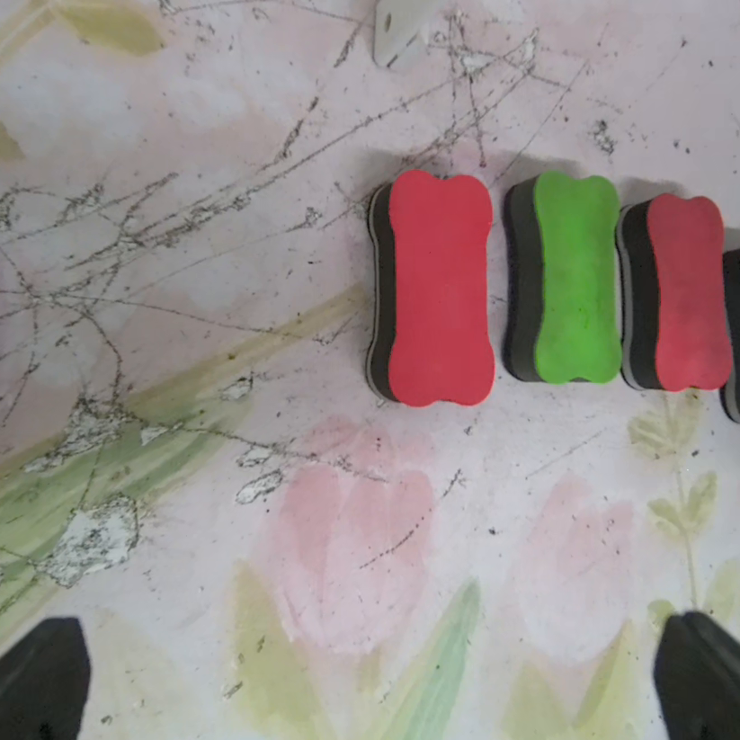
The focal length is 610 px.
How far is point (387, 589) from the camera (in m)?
0.207
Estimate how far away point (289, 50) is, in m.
0.204
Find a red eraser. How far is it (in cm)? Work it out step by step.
Location: (428, 361)
Edges: (378, 289), (486, 289)
Size in the image = 486 − 378 = 108 px
Physical size ≈ 3.6 cm
Depth = focal length × physical size ÷ size in the image = 610 × 3.6 ÷ 108 = 20.3 cm
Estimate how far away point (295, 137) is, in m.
0.204
